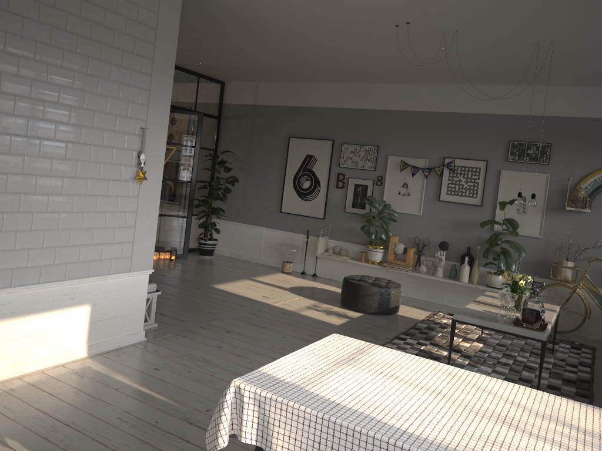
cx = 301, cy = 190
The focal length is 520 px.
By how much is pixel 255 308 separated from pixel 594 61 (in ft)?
14.3

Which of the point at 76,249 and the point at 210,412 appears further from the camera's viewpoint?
the point at 76,249

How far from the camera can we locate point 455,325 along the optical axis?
435cm

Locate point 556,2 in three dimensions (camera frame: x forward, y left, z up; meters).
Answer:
(3.82, -1.88, 1.38)

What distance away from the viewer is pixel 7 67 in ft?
10.2

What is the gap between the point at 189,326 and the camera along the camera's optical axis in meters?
4.82

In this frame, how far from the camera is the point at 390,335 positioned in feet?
17.4

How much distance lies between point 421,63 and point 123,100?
12.0ft

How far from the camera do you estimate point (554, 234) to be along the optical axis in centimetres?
644

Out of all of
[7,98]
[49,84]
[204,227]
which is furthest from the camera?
[204,227]

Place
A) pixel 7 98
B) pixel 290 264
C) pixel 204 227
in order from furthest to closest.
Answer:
pixel 204 227 > pixel 290 264 > pixel 7 98

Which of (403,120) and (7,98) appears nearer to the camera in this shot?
(7,98)

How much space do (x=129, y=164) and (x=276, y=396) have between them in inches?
108

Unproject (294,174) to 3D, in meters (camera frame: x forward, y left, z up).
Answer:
(8.33, 0.10, 0.25)

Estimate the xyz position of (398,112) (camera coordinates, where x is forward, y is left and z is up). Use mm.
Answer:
(7516, -1414, 1122)

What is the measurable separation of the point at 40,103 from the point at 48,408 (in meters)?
1.85

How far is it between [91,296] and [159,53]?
1.94 metres

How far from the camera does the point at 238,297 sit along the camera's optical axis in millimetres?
6146

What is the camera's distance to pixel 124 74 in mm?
3841

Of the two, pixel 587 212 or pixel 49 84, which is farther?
pixel 587 212

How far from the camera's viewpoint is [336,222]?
7.95 meters

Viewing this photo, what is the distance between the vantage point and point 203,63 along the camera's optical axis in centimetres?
767

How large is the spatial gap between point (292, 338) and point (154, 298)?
1314 millimetres
